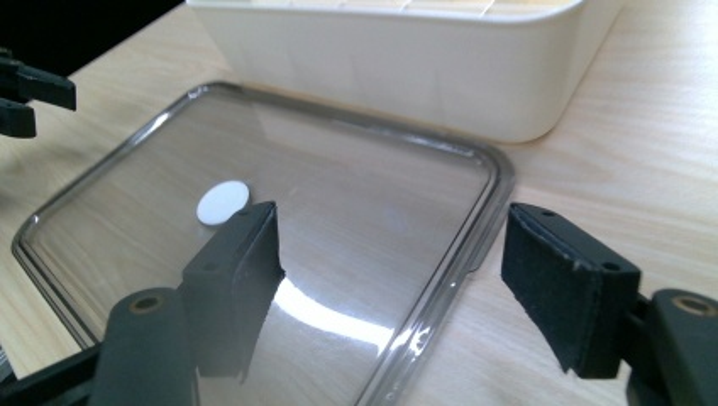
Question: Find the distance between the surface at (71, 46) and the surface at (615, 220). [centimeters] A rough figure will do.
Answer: 71

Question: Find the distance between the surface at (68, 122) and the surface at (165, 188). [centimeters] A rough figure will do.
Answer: 22

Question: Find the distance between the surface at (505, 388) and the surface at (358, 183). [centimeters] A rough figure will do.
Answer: 13

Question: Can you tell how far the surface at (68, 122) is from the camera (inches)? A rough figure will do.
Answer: 15

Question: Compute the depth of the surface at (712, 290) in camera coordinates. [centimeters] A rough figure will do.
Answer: 14

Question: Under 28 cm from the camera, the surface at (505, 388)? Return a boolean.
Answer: True

